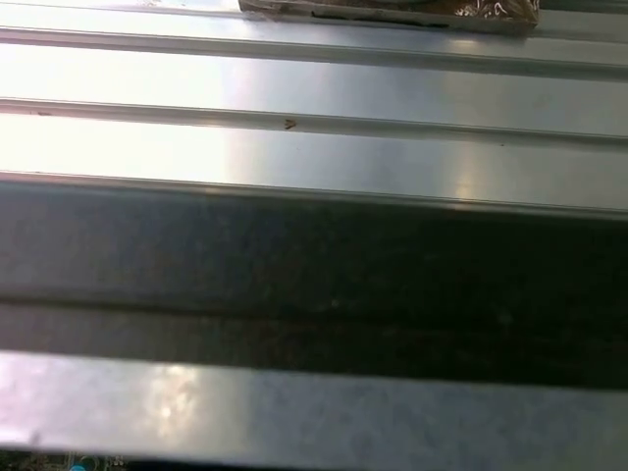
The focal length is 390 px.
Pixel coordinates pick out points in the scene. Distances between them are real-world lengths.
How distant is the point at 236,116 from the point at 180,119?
3.1cm

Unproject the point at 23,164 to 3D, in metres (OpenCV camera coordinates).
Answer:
(-0.150, -0.039, 0.200)

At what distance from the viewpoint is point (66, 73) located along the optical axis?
8.14 inches

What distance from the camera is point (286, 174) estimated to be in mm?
203

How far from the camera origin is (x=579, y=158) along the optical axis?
0.673 feet

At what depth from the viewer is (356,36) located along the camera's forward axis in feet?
0.692

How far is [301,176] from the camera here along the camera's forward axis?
0.202m

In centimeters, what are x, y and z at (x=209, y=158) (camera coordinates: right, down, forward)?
(-5.3, -4.3, 20.4)

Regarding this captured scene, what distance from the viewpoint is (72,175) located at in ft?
0.657

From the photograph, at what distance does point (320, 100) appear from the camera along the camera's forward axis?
0.682ft

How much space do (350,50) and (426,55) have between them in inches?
1.62

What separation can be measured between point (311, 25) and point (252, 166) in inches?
3.36

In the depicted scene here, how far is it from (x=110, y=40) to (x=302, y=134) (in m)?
0.118

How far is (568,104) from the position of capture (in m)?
0.209

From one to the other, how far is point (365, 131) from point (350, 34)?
54mm

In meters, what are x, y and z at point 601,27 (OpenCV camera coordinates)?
(0.161, -0.117, 0.213)

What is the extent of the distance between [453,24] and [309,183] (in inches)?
4.59

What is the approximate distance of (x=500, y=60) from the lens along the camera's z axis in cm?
21.1
